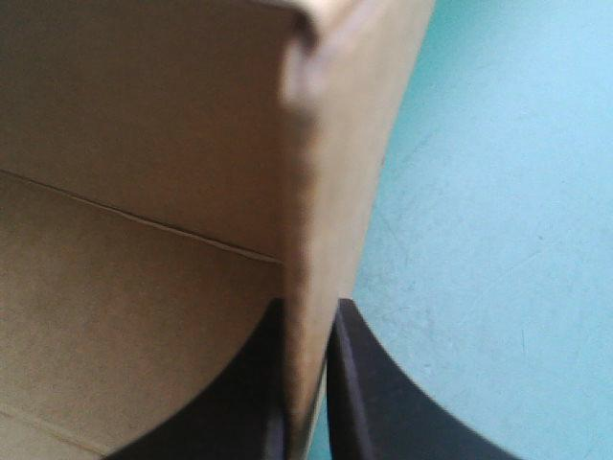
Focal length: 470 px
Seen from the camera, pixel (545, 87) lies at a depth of 29.4 cm.
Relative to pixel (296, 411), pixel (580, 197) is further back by 15.8 cm.
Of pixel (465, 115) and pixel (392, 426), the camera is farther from pixel (465, 115).
